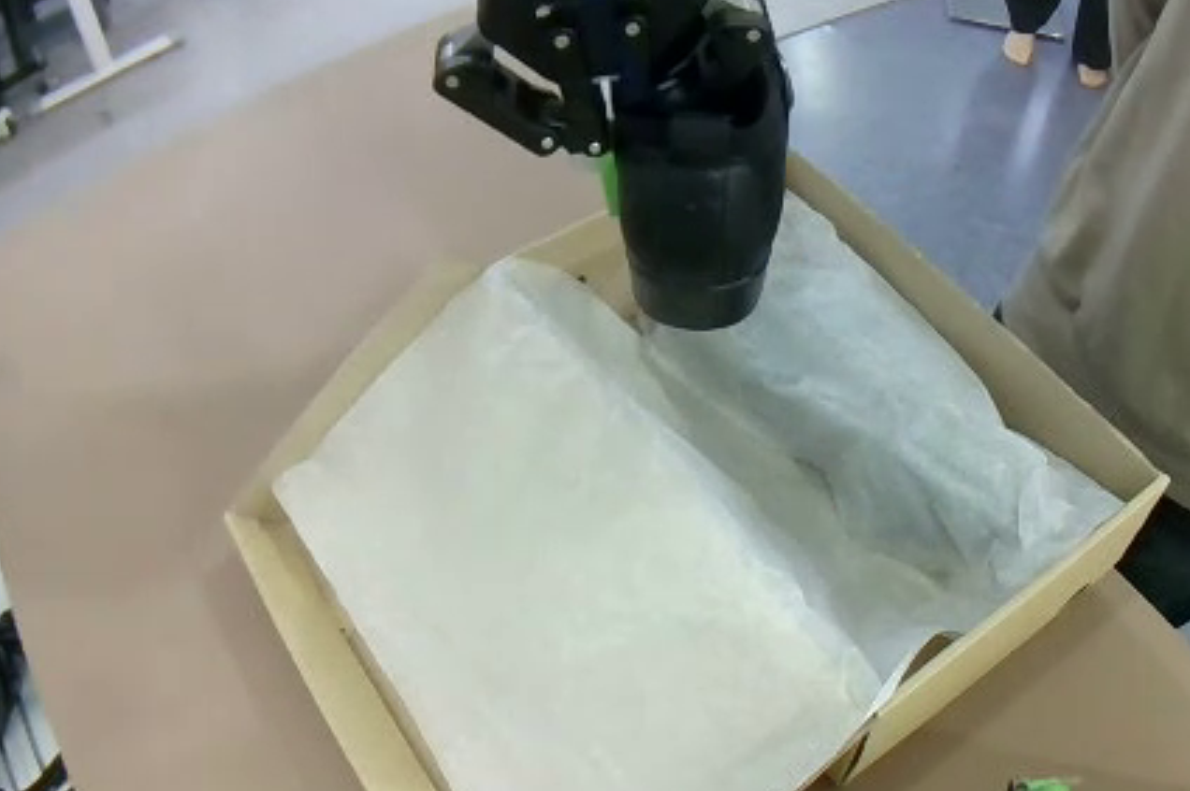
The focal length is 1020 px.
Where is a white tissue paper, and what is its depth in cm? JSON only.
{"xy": [638, 568], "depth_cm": 47.5}
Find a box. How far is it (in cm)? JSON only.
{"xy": [1037, 402], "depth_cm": 56.2}
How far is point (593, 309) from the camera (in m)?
0.54
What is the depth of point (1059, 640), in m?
0.58
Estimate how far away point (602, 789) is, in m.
0.47
